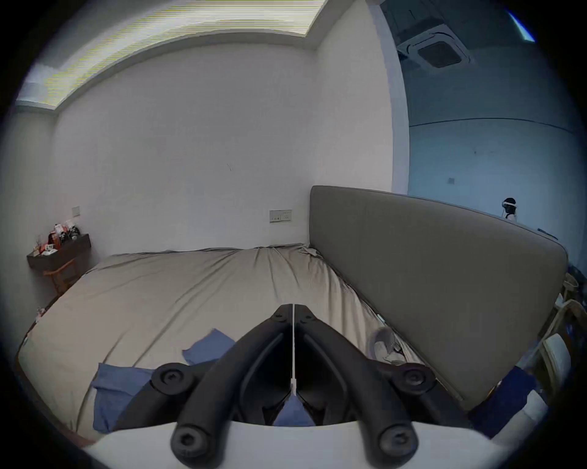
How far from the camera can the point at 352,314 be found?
0.668 meters

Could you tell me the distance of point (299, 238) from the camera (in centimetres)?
150.8

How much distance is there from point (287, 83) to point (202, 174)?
3.353 ft

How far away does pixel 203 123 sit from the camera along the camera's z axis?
1.024 m

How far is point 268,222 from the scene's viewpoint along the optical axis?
1.395 meters

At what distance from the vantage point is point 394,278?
55.0 centimetres

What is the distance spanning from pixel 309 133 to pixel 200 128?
86.3cm

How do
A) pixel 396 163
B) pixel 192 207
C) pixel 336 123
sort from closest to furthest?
1. pixel 396 163
2. pixel 336 123
3. pixel 192 207

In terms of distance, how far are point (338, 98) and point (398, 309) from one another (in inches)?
47.73

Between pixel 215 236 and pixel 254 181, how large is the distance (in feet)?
1.747

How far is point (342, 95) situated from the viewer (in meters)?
0.829

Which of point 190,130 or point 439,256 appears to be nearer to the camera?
point 439,256

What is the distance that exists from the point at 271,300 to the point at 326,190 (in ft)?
2.444

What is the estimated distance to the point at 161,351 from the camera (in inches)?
15.93

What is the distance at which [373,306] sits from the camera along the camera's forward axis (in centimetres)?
66.9

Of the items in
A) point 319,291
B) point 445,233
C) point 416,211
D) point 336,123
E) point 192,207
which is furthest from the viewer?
point 192,207

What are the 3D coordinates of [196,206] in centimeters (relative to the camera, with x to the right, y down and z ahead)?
(-74.9, -22.3, 120.0)

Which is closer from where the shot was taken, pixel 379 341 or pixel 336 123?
pixel 379 341

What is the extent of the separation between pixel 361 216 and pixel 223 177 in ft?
3.314

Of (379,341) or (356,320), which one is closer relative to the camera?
(379,341)

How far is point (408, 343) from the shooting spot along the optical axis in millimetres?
448

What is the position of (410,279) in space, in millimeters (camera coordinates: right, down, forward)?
(385, 147, 478)

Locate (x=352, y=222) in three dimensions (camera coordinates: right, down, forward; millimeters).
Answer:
(290, -62, 823)
